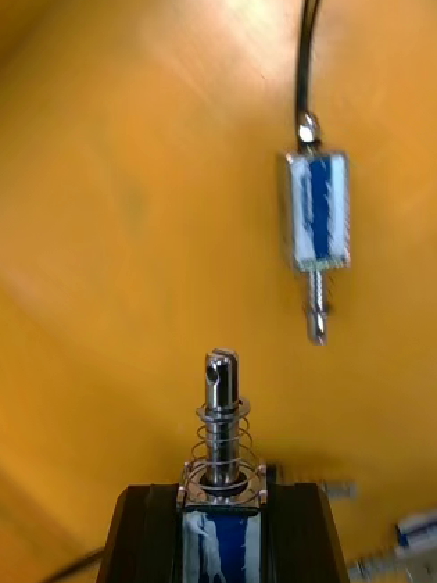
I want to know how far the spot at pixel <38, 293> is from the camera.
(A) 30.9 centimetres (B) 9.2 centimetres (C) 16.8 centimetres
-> C
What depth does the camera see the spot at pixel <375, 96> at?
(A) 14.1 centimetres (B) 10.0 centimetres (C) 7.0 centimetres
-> A
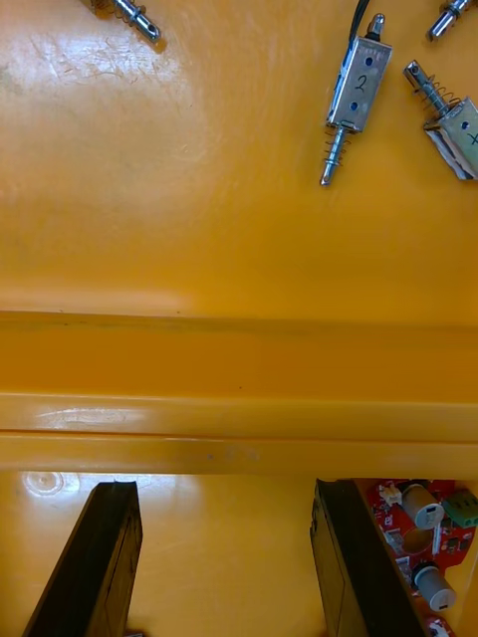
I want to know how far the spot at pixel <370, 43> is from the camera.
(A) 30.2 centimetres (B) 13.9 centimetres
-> B
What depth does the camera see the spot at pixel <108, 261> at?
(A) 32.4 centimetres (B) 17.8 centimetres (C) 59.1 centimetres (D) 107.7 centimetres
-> B
